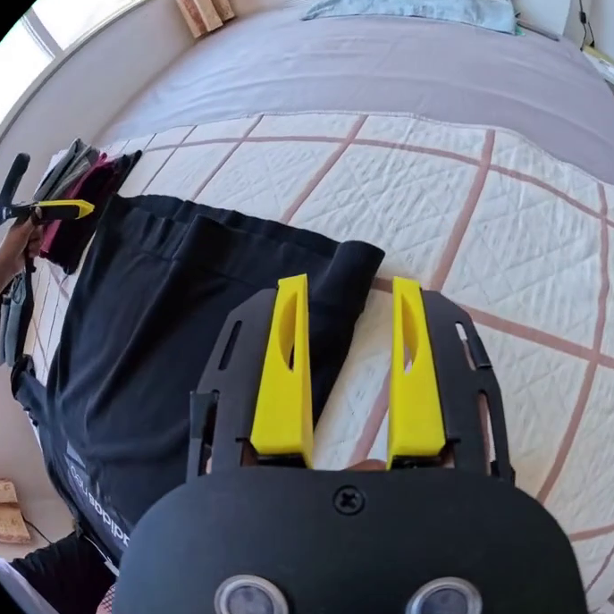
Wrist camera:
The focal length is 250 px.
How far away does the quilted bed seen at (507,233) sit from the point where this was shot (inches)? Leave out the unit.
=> 7.4
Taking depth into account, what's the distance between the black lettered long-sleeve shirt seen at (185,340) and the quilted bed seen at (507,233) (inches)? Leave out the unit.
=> 13.8
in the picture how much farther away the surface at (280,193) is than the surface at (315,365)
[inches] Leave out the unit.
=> 3.5
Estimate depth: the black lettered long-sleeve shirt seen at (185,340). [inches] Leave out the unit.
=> 10.3
